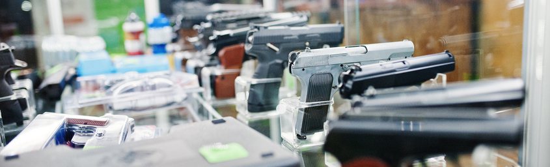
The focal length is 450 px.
Side to side, the width of the plastic display stand @ (291, 122) is about 7.3 cm.
Width-wise, the brown grip handgun @ (226, 64) comes in at 4.1 cm.
To fit around the black pistol grip @ (316, 95), the fingers should spread 3.9 cm.
The scene depth at the black pistol grip @ (316, 95) is 59.8 cm.
The picture puts the clear plastic packaging @ (138, 97) at a depth of 77.1 cm.
In real life, the black pistol grip @ (316, 95) is about 8.3 cm long.
